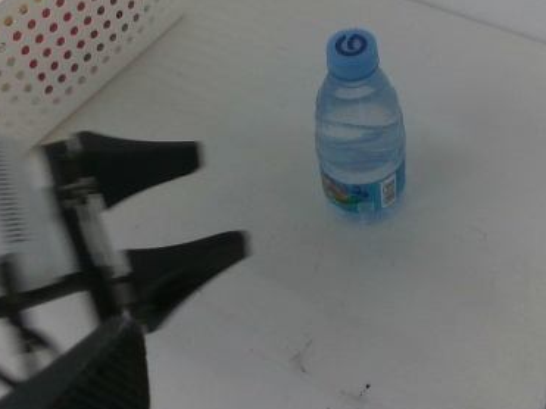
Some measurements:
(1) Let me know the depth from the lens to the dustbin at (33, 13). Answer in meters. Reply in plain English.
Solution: The z-distance from the camera to the dustbin at (33, 13) is 0.537 m.
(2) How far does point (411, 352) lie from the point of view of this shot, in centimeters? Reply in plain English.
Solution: The depth of point (411, 352) is 46.0 cm.
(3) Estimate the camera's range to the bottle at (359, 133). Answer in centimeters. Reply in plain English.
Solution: The bottle at (359, 133) is at a depth of 44.2 cm.
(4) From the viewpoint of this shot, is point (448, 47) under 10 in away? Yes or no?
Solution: No
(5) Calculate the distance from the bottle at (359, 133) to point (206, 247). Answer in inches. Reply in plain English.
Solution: distance from the bottle at (359, 133) to point (206, 247) is roughly 5.6 in
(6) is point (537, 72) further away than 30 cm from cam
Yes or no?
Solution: Yes
